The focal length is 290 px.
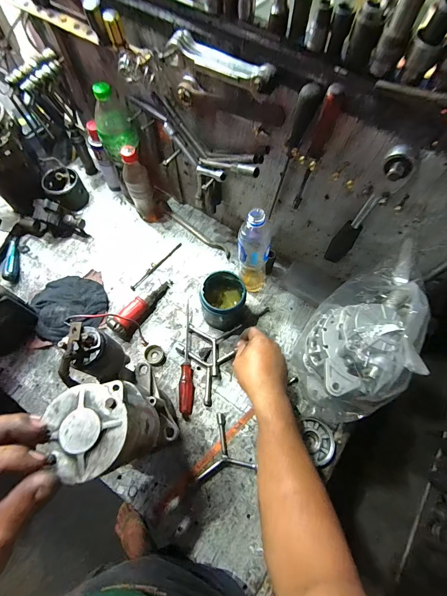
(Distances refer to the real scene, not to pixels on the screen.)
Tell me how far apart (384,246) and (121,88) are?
58.4 cm

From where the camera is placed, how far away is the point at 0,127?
1.871ft

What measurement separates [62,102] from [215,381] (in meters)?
0.682

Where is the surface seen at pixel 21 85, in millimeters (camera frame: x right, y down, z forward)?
(-387, -407, 556)

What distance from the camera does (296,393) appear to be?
57.3 cm

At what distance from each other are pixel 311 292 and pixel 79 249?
56.2 cm

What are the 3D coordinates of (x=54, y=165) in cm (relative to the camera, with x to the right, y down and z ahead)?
(-41.8, -32.7, 72.0)

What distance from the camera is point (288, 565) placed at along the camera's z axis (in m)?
0.334

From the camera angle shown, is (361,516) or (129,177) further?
(361,516)

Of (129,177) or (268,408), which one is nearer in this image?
(268,408)

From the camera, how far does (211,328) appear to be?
63.5 centimetres

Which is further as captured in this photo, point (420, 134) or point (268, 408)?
point (268, 408)

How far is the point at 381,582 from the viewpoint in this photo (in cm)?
113.6

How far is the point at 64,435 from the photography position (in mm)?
250

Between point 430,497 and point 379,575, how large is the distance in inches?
14.68

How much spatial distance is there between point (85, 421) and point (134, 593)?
0.694 ft

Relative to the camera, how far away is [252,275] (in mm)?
671

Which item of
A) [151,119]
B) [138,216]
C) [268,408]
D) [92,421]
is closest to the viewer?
[92,421]

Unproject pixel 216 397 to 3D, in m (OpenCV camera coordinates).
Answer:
(-0.014, 0.195, 0.571)

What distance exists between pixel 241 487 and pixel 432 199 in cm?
53.9

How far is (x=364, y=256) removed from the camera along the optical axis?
528 millimetres

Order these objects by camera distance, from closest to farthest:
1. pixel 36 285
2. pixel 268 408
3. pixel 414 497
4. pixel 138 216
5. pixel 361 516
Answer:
pixel 268 408
pixel 36 285
pixel 138 216
pixel 414 497
pixel 361 516

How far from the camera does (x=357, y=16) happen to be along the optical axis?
29.1 cm
